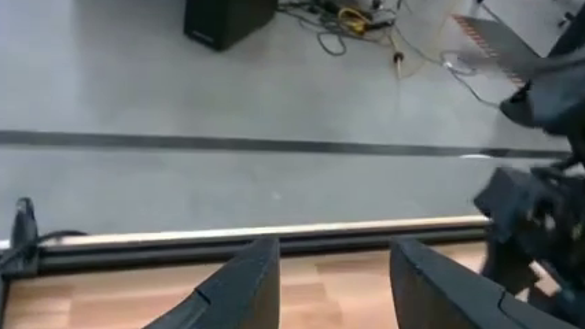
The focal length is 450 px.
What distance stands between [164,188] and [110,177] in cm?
19.0

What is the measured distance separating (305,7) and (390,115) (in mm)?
1171

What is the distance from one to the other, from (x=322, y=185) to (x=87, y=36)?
139.5cm

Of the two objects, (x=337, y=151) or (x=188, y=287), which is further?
(x=337, y=151)

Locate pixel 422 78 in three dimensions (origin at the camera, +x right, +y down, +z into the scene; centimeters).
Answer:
(79.8, -52.6, 273.9)

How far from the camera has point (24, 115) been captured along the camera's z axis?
5.598 ft

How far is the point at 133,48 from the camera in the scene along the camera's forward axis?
7.281ft

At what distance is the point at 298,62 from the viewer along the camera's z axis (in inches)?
99.60

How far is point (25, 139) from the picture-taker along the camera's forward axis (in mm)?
1622

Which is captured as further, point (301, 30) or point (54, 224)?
point (301, 30)

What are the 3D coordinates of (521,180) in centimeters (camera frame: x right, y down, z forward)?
(15.4, 1.1, 29.7)

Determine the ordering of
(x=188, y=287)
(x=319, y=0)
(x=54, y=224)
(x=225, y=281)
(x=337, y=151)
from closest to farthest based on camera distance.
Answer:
(x=225, y=281), (x=188, y=287), (x=54, y=224), (x=337, y=151), (x=319, y=0)

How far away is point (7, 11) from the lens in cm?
220.4

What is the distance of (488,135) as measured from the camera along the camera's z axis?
96.52 inches

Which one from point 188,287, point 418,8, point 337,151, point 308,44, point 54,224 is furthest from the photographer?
point 418,8

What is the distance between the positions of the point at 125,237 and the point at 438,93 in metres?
2.513

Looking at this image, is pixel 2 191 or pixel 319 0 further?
pixel 319 0

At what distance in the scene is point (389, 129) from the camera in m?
2.253

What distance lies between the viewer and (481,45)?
335.4 cm

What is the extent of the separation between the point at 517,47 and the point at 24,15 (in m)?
3.374

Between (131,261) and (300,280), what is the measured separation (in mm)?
163

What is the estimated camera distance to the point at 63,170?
1554mm

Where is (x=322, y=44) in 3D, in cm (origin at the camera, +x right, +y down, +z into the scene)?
(18.2, -73.7, 275.6)
